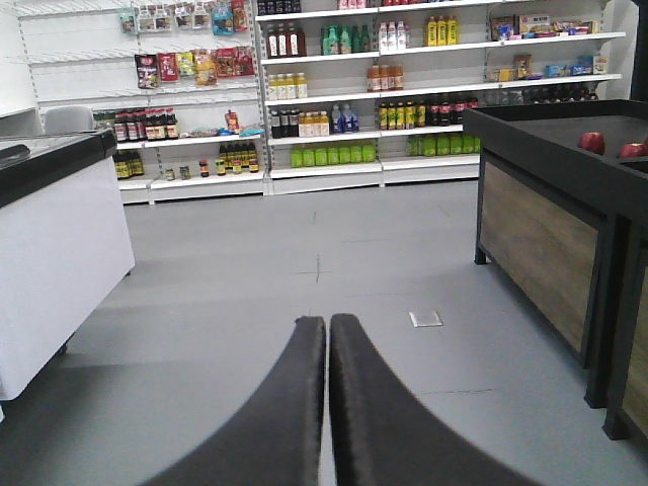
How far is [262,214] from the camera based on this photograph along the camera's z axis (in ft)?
11.618

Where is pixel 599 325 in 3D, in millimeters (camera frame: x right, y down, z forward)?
(761, 269, 1383)

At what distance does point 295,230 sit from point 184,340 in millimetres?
1301

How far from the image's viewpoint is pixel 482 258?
2478 millimetres

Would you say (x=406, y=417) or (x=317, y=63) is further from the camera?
(x=317, y=63)

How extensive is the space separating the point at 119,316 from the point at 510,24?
345.9cm

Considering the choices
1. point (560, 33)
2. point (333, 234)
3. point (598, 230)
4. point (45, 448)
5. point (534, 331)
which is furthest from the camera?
point (560, 33)

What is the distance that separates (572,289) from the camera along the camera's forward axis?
1539 millimetres

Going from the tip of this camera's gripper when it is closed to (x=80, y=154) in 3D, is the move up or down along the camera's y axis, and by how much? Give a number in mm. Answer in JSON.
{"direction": "up", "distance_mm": 253}

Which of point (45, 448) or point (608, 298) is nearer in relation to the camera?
point (608, 298)

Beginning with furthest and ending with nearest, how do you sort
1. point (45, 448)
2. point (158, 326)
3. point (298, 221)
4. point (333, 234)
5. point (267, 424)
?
1. point (298, 221)
2. point (333, 234)
3. point (158, 326)
4. point (45, 448)
5. point (267, 424)

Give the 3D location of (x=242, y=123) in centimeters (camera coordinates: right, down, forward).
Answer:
(-66.9, -87.7, 419.8)

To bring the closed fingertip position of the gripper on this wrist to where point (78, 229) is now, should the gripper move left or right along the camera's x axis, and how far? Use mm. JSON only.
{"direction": "left", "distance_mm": 734}

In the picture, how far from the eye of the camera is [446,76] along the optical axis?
13.447ft

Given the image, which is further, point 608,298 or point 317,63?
point 317,63

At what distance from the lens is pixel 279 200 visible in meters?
3.840

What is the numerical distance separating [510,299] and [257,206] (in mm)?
2108

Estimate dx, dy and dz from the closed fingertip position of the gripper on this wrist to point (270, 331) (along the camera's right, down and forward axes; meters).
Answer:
(-0.208, 0.390, 1.899)

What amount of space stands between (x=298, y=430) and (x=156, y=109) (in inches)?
168.70

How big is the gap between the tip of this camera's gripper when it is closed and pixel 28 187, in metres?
1.370

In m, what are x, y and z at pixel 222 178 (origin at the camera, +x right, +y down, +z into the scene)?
(-0.801, -0.391, 4.008)

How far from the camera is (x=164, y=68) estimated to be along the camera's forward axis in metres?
4.013

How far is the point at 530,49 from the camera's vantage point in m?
4.042

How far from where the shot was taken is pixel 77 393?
172.9 cm

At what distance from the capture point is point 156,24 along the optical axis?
393.5cm

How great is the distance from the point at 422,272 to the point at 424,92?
192.9cm

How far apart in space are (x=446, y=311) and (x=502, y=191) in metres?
0.543
